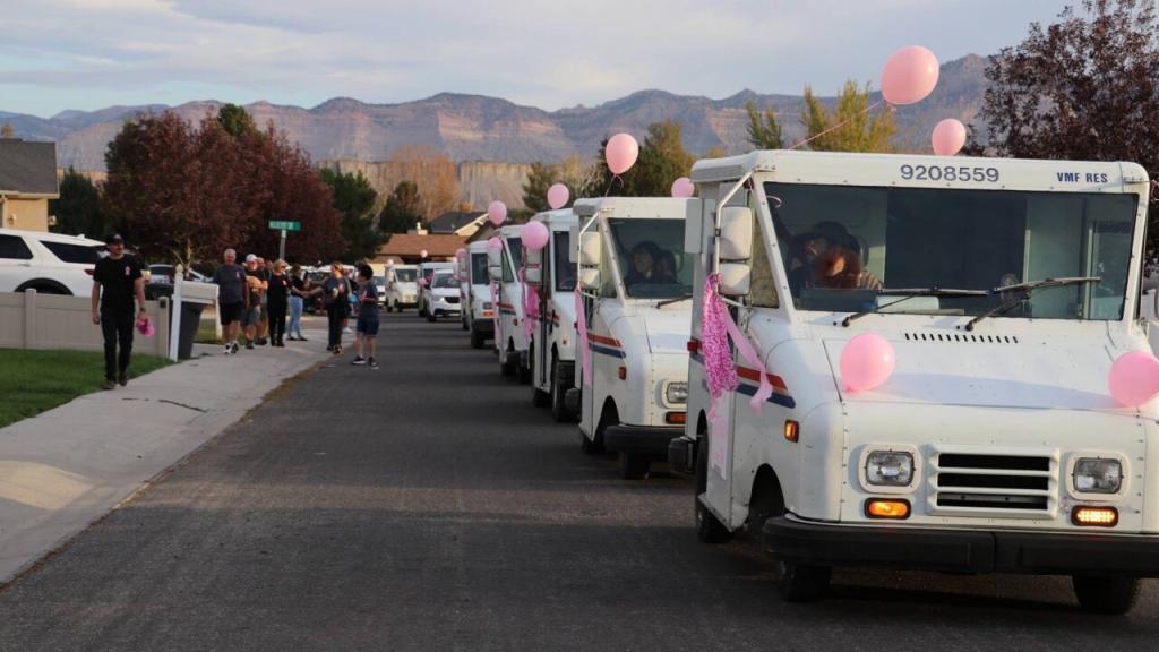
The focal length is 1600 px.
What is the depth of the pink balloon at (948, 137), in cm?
1169.1
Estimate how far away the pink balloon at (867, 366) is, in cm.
754.3
